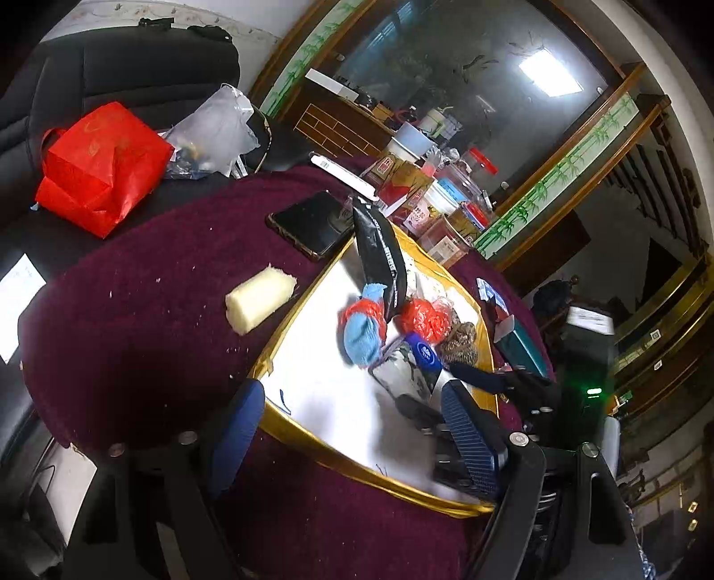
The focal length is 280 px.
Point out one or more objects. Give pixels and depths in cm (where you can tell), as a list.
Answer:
- blue cloth (364,326): 22.1 cm
- yellow sponge (259,304): 18.0 cm
- tissue pack (411,362): 24.2 cm
- red bag (98,165)
- phone (313,223): 30.7 cm

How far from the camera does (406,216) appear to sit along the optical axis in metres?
0.497

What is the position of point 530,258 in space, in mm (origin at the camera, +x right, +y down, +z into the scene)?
(3169, -886, 4090)

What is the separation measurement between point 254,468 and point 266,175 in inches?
13.04

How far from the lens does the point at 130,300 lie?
0.133 m

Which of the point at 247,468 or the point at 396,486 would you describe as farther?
the point at 396,486

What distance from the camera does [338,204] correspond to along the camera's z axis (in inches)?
14.95

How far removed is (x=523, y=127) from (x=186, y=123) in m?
1.538

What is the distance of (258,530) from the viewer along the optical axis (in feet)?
0.343

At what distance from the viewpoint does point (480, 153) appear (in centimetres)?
48.0

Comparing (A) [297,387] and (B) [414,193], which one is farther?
(B) [414,193]

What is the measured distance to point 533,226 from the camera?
1.249 m

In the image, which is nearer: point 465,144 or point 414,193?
point 414,193

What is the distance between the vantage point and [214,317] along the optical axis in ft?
0.559

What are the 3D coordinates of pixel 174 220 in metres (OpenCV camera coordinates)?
(-0.152, -0.075, 0.191)

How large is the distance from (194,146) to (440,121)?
118.2 centimetres

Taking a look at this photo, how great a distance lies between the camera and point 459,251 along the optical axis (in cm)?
45.3

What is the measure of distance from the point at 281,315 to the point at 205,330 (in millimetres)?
64
